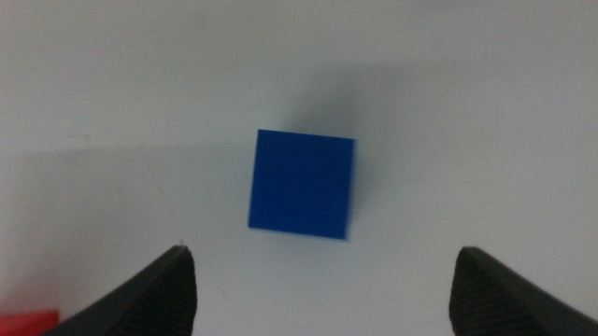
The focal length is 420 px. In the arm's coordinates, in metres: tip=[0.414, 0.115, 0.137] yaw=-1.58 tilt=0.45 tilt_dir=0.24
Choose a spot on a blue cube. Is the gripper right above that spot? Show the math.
Blue cube: at (304, 161)
Going straight down, the gripper lands at: (334, 245)
Error right in the picture ≈ -0.014 m
Error up in the picture ≈ 0.042 m
Picture right, in the arm's axes = (cos(yaw), sin(yaw)) = (cos(-1.58), sin(-1.58)) = (-0.009, -1.000)
Picture up, in the arm's axes = (-sin(yaw), cos(yaw)) = (1.000, -0.009)
Move = error right × picture right + error up × picture up = -0.014 × (-0.009, -1.000) + 0.042 × (1.000, -0.009) = (0.042, 0.014) m
Target = tip + move = (0.414, 0.115) + (0.042, 0.014) = (0.456, 0.129) m
Length of the move = √(0.042² + 0.014²) = 0.044 m
Lined up (within 0.02 m)? 0.044 ≥ 0.02, so no
